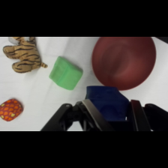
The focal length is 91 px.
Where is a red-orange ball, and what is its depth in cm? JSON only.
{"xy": [10, 109], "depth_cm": 29.5}
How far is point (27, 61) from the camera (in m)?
0.255
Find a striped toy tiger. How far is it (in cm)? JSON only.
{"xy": [23, 53], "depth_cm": 24.9}
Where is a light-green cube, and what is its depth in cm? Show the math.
Location: (66, 73)
Edges: (53, 66), (77, 82)
Span in pixels = sqrt((77 - 53)^2 + (82 - 66)^2) = 29 px
True span ≈ 9.2 cm
Distance = focal length * true span / span in pixels = 91 * 9.2 / 29 = 28.9 cm
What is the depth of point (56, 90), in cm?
32.8
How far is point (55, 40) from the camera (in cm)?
29.2
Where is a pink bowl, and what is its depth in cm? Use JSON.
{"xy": [124, 61], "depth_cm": 30.1}
